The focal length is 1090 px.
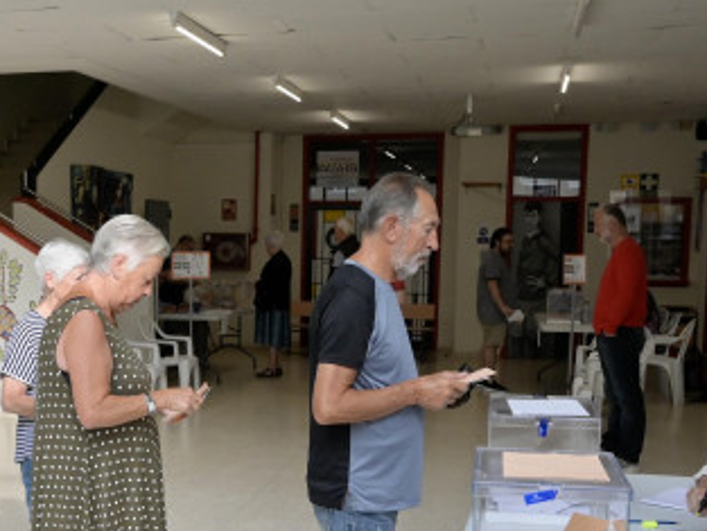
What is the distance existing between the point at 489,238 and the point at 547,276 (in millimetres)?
897

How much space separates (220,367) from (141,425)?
9.74m

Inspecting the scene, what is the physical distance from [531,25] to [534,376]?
5467mm

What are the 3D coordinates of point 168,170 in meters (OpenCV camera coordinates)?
(-2.52, -1.30, 14.83)

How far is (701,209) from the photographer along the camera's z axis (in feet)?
45.3

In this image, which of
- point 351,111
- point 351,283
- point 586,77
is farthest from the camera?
point 351,111

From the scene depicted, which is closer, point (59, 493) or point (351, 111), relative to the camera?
point (59, 493)

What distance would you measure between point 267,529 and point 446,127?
9591 mm

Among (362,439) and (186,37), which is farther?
(186,37)

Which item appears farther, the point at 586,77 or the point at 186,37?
the point at 586,77

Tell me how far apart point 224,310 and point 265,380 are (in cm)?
92

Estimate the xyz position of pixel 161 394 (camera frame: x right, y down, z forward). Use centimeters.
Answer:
(-48, 32, 271)

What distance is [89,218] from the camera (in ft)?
39.3

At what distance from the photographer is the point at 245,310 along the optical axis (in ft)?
44.8

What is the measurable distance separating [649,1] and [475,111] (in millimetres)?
5871

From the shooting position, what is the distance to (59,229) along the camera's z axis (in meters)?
10.6

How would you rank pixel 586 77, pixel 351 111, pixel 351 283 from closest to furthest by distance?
pixel 351 283, pixel 586 77, pixel 351 111

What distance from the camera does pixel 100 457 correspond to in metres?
2.68

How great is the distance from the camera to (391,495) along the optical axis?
267cm

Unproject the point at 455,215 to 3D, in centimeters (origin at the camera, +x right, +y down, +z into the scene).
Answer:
(128, -63, 1476)

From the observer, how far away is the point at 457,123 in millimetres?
13812

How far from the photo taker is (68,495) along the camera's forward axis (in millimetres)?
2665

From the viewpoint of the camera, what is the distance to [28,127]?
1358cm
